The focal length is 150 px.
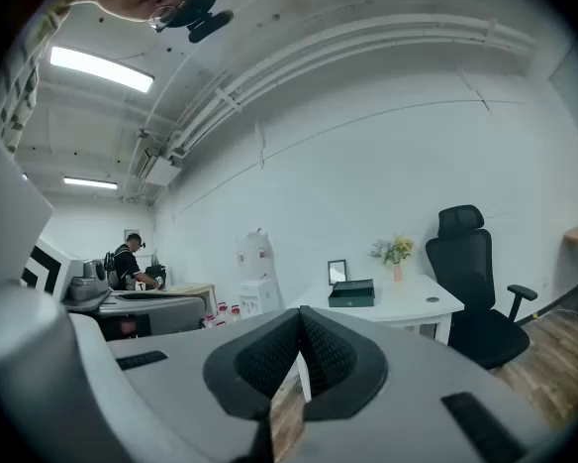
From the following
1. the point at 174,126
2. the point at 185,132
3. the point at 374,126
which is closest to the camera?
the point at 374,126

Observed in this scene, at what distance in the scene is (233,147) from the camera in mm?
1928

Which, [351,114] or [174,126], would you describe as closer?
[351,114]

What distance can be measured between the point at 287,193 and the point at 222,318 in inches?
60.81

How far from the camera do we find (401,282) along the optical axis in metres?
0.839

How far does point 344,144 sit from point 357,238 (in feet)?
2.744

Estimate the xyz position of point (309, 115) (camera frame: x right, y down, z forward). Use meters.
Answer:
(0.204, -1.234, 1.356)

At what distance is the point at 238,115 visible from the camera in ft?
6.390

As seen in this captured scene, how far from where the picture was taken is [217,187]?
6.762 feet

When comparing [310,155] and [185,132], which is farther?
[185,132]

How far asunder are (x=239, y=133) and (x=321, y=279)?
2.177 meters

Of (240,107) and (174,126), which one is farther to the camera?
(174,126)

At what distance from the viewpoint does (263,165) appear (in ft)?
5.333

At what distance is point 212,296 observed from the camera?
206.6 centimetres

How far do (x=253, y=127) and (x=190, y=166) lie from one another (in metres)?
1.780

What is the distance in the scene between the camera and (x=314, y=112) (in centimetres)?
132.7

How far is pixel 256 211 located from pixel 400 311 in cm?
153.1

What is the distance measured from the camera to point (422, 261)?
2.810 ft

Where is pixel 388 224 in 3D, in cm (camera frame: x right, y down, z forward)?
(75.0, -5.5, 99.8)

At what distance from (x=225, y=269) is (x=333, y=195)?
1653mm

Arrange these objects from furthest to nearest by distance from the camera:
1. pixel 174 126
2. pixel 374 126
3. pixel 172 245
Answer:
pixel 172 245 → pixel 174 126 → pixel 374 126

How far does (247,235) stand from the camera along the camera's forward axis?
139.5 cm

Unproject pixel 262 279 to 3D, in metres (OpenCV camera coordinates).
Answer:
(-0.259, 0.465, 1.420)
